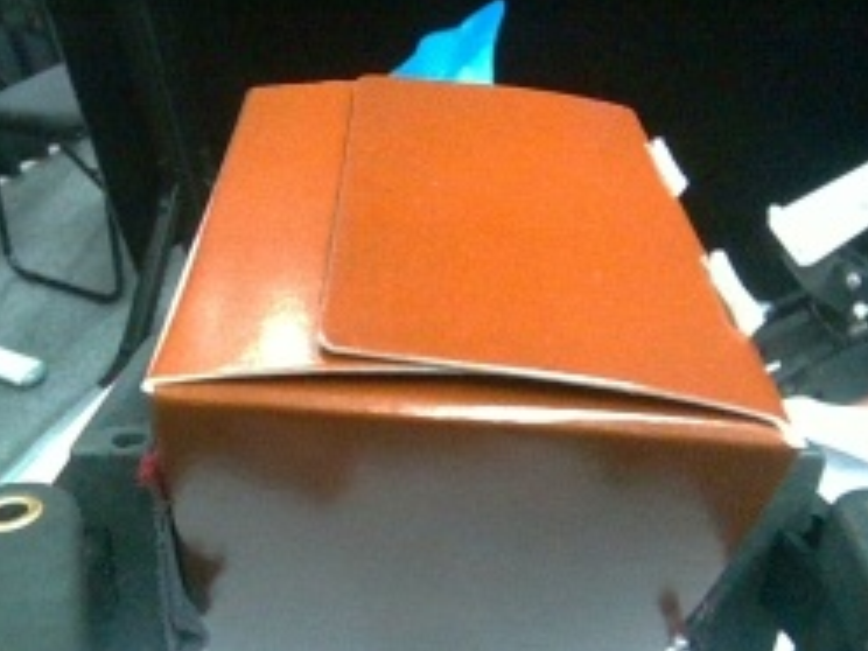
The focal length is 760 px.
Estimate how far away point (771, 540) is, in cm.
7.8
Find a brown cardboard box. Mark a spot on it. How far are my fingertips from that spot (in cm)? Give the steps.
Where the fingertips would meet: pixel (404, 405), depth ≈ 11.4 cm
Brown cardboard box: pixel (470, 428), depth ≈ 6.4 cm
Forward = object depth − fingertip depth = 6.4 − 11.4 = -5.0 cm
Right of the fingertips ≈ 0.1 cm
Down from the fingertips ≈ -0.1 cm
Total distance = √(forward² + right² + down²) = √((-5.0)² + 0.1² + (-0.1)²) = 5.0 cm
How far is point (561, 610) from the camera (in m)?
0.079
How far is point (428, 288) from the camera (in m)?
0.073
